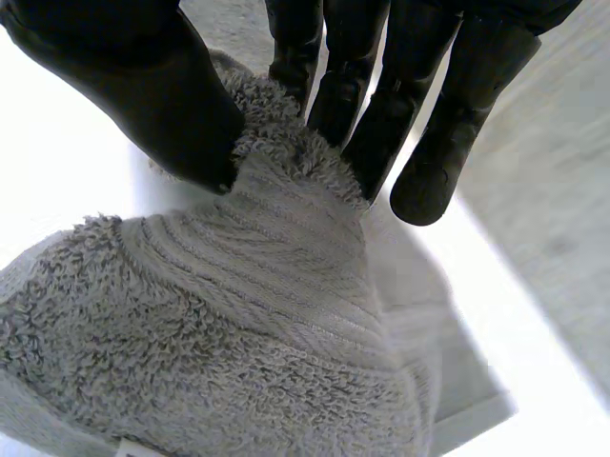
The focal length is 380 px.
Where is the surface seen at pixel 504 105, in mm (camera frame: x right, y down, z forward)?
(294, -175, 540)

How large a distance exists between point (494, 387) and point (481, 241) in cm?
23.6

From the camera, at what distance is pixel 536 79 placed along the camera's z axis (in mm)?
511

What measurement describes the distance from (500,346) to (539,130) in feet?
0.983

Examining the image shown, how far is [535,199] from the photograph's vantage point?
1.696ft

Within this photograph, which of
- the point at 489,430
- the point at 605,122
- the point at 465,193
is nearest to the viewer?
the point at 489,430

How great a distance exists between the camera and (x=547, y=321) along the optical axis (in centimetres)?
50.7

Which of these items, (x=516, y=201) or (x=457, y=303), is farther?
(x=516, y=201)

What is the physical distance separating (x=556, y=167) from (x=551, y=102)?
0.087 m

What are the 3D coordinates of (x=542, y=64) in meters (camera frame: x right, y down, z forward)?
(0.327, -0.219, 0.504)

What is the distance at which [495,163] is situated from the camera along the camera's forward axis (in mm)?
552

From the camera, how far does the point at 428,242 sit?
45.2 cm

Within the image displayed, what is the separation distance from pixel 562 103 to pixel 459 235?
21.8 cm

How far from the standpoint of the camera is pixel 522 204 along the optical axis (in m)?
0.528

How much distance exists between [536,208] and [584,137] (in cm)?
10.5

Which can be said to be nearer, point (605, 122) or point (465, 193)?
point (605, 122)

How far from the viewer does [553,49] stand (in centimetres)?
49.6

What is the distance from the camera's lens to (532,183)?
51.8 cm

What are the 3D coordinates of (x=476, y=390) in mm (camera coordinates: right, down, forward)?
(166, 157, 354)

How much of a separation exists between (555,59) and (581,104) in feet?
0.235

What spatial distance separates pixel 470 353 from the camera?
0.379 m

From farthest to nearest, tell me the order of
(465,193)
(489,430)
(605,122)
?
(465,193) > (605,122) > (489,430)
